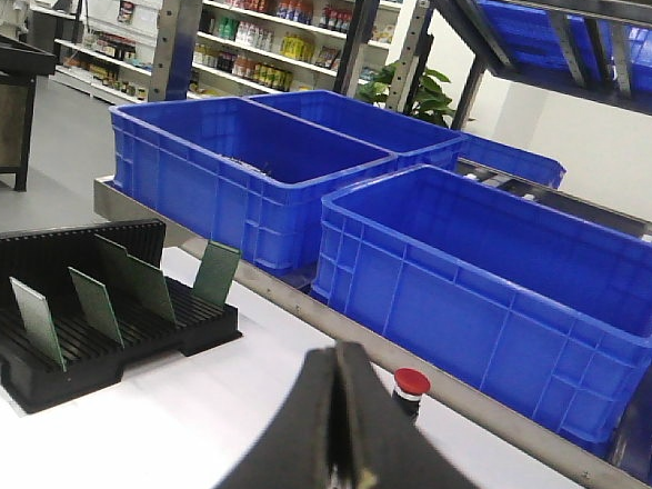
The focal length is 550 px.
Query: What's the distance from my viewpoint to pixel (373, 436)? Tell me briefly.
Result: Depth: 0.079 m.
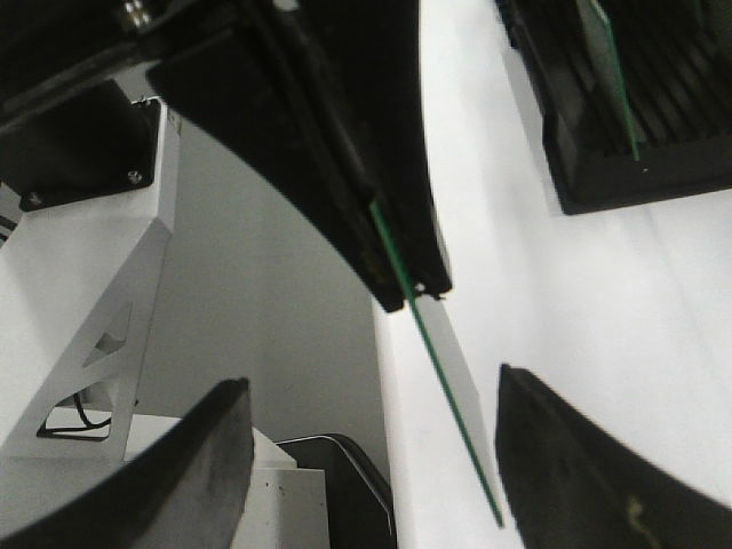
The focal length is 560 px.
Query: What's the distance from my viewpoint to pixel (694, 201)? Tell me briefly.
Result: Depth: 0.291 m.
